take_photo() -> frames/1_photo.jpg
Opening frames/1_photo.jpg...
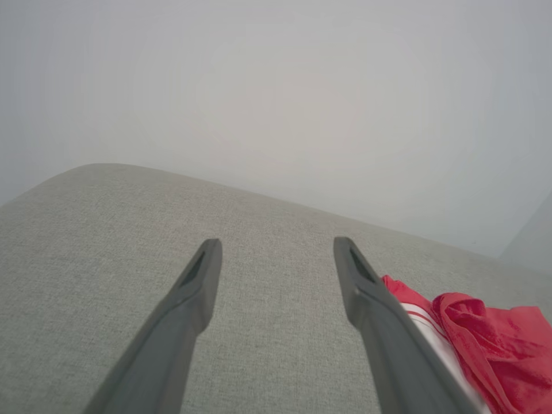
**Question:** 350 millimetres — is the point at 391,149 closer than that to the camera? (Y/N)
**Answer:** N

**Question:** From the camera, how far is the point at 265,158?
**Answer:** ~637 millimetres

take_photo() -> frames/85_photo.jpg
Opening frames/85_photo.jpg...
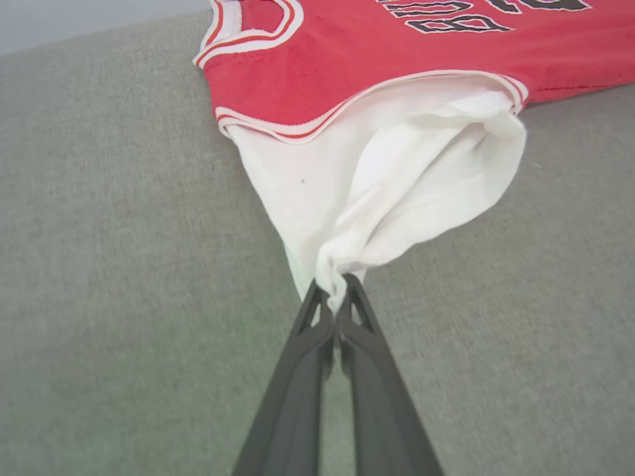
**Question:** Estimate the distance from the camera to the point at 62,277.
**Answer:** ~191 millimetres

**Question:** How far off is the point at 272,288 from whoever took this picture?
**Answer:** ~178 millimetres

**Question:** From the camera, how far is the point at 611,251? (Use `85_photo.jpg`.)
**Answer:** ~173 millimetres

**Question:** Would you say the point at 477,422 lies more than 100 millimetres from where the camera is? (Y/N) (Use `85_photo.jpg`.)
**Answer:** Y

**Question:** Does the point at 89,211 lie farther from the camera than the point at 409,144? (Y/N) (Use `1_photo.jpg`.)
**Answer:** N

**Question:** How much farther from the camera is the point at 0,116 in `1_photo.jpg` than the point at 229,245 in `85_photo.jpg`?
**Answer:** 421 millimetres

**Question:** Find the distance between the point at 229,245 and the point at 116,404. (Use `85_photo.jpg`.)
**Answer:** ~95 millimetres

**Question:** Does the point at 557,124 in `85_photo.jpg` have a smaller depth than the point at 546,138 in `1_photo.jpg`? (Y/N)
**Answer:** Y

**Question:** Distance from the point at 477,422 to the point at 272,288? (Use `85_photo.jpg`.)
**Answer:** ~121 millimetres

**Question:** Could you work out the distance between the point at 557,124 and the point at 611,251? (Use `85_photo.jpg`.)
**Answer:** ~92 millimetres

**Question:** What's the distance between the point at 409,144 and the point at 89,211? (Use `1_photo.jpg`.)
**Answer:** ~610 millimetres

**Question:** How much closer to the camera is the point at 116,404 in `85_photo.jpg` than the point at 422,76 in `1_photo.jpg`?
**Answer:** 384 millimetres

